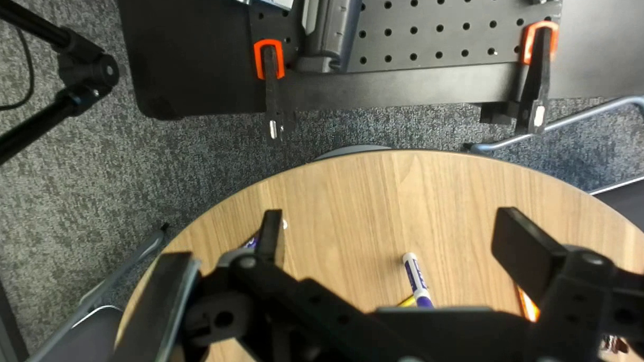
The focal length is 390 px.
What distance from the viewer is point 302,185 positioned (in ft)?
1.652

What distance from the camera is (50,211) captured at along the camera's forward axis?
1382 millimetres

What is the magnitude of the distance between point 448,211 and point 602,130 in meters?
1.013

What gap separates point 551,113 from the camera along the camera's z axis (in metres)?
1.195

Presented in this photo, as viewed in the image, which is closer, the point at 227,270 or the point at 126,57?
the point at 227,270

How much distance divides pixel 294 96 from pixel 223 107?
0.270 ft

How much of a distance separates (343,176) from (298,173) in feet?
0.188

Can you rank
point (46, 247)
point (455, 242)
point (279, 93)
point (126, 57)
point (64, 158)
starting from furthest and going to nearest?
point (46, 247)
point (64, 158)
point (126, 57)
point (455, 242)
point (279, 93)

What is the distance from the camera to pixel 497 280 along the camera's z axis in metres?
0.532

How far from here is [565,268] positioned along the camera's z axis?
0.381 feet

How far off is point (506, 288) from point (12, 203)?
159.0 centimetres

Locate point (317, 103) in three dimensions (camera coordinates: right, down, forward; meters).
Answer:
(-0.005, -0.087, 0.436)

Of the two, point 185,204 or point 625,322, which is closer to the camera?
point 625,322

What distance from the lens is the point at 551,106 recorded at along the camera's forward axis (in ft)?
3.879

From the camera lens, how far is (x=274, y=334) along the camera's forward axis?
97 mm

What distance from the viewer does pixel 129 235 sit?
4.634 feet

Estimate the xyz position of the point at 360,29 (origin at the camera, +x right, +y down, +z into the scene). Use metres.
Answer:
(0.039, -0.155, 0.398)

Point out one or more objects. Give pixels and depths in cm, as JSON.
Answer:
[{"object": "blue marker", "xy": [417, 280], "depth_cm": 46.6}, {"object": "table", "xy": [347, 193], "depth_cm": 50.4}]
